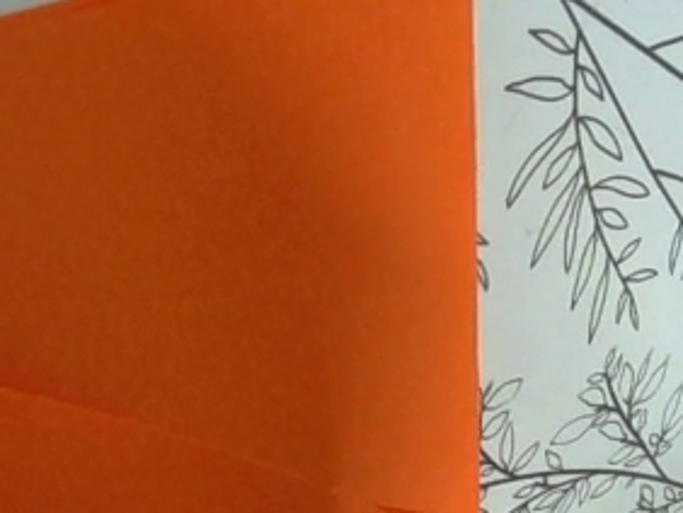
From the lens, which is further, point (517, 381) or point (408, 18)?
point (517, 381)

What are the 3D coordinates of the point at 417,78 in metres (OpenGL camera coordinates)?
(0.006, 0.014, -0.074)

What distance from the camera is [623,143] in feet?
0.32

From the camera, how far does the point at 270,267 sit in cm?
7.2

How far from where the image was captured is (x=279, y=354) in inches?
2.99

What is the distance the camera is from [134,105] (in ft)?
0.20

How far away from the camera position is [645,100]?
9.7 centimetres

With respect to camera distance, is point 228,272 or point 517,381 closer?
point 228,272

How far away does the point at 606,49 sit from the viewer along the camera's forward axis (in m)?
0.09

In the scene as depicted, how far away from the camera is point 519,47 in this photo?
0.08 m

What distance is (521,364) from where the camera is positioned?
9.9cm

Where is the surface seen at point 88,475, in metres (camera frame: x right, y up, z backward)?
(-0.019, -0.016, -0.069)

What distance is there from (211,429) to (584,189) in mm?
45

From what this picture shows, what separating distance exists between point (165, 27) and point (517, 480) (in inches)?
2.67

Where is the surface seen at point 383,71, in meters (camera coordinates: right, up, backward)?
(0.003, 0.014, -0.072)

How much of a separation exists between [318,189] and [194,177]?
0.035 feet

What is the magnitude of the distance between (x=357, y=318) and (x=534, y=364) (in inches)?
1.13

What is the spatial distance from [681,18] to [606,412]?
45 mm

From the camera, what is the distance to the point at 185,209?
0.07 meters

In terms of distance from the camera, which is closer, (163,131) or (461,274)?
(163,131)
